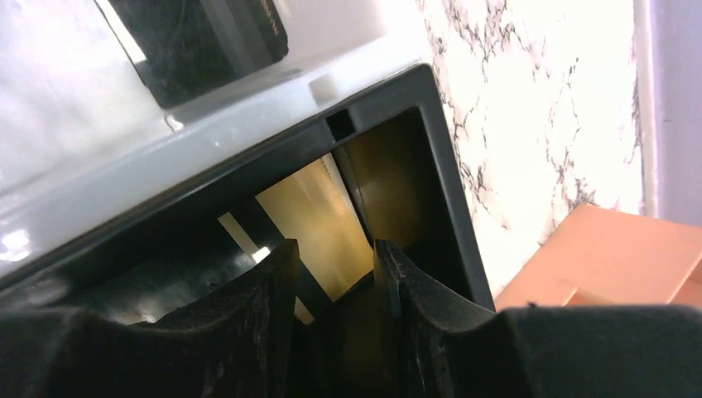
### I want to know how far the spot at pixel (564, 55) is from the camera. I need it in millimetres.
Around 256 millimetres.

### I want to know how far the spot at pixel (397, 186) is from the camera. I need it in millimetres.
Maybe 144 millimetres.

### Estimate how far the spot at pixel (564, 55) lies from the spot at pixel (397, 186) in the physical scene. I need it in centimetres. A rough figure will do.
It comes to 20 centimetres.

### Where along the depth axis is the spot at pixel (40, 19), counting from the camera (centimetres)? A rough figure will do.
The depth is 12 centimetres.

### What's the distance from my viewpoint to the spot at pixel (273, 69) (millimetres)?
Approximately 152 millimetres.

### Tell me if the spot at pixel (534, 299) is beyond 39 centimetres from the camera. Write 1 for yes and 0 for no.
0

